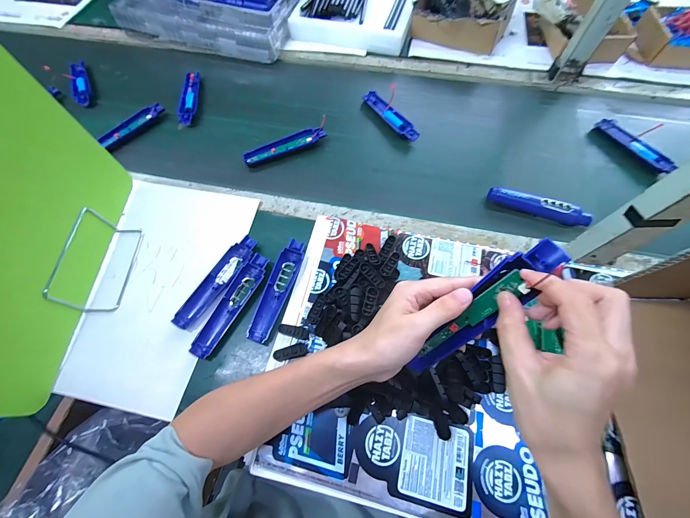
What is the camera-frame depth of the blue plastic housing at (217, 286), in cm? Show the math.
Opposite edges: (251, 238), (178, 327)
Physical size parallel to the image plane ≈ 18.5 cm
Apparent size = √((251 - 178)² + (327 - 238)²) = 115 px
Focal length ≈ 290 px
Depth = focal length · physical size / apparent size = 290 · 18.5 / 115 = 46.7 cm
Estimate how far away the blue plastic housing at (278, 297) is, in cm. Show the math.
Opposite edges: (297, 241), (255, 342)
Physical size parallel to the image plane ≈ 17.3 cm
Apparent size = √((297 - 255)² + (342 - 241)²) = 109 px
Depth = focal length · physical size / apparent size = 290 · 17.3 / 109 = 46.0 cm
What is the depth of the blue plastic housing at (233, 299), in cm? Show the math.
Opposite edges: (263, 257), (195, 356)
Physical size parallel to the image plane ≈ 18.6 cm
Apparent size = √((263 - 195)² + (356 - 257)²) = 120 px
Depth = focal length · physical size / apparent size = 290 · 18.6 / 120 = 45.0 cm
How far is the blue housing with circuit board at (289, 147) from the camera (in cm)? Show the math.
Opposite edges: (243, 161), (324, 131)
Physical size parallel to the image plane ≈ 17.6 cm
Apparent size = √((324 - 243)² + (161 - 131)²) = 86 px
Depth = focal length · physical size / apparent size = 290 · 17.6 / 86 = 59.3 cm
